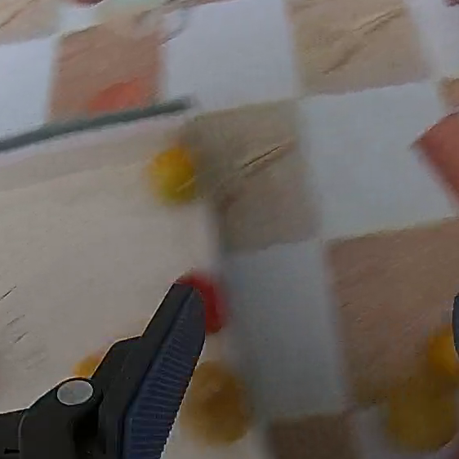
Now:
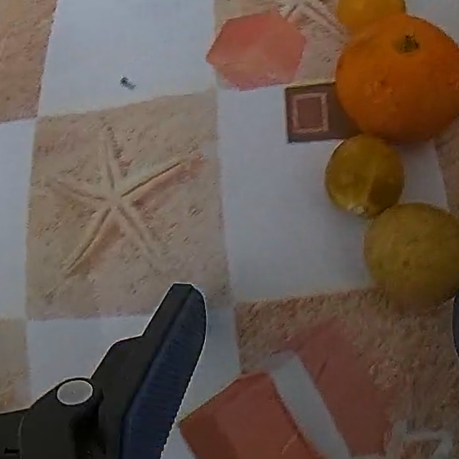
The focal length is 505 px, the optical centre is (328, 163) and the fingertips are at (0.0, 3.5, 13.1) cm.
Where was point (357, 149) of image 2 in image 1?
out of view
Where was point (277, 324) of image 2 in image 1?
out of view
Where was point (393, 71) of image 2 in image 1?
out of view
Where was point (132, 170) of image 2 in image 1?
[359, 17]
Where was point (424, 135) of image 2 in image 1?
out of view
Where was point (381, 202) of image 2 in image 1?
out of view
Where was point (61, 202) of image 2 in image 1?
[314, 34]
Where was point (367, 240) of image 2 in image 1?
out of view
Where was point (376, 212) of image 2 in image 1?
out of view
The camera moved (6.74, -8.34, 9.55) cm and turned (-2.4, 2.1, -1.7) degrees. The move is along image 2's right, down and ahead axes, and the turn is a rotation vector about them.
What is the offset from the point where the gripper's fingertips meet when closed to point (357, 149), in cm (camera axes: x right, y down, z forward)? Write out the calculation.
In image 1: out of view, so can't triangulate
Depth ≈ 12.9 cm
Right of the camera = (x − centre x) × depth / focal length = (357 − 328) × 12.9 / 505 = 0.7 cm
Down from the camera = (y − centre y) × depth / focal length = (149 − 163) × 12.9 / 505 = -0.4 cm
From the fingertips = (right, down, depth) − fingertips = (0.7, -0.4, 12.9) − (0.0, 3.5, 13.1) = (0.7, -3.9, -0.2) cm
Would the fingertips close on that exact spot? no
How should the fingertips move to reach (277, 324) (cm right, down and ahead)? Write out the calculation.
In image 1: out of view, so can't triangulate
Depth ≈ 12.7 cm
Right of the camera ≈ -1.3 cm
Down from the camera ≈ 4.2 cm
From the fingertips = (right, down, depth) − fingertips = (-1.3, 4.2, 12.7) − (0.0, 3.5, 13.1) = (-1.3, 0.7, -0.4) cm
Would the fingertips close on that exact spot? yes
